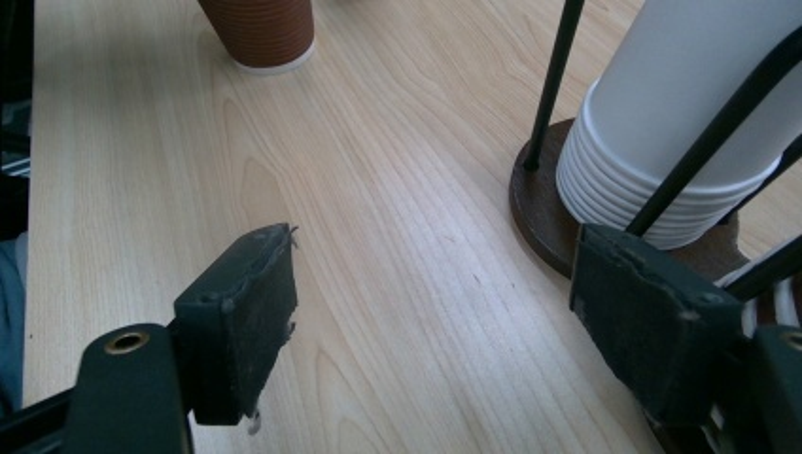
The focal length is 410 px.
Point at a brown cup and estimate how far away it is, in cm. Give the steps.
Position in the image: (263, 27)
Edges: (220, 36), (313, 36)
Apparent span = 313 - 220 = 93 px
Physical span ~ 6.1 cm
Depth = focal length * physical span / apparent span = 410 * 6.1 / 93 = 26.9 cm
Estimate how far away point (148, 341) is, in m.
0.066
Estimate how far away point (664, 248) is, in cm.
18.5
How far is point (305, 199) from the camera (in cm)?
22.9
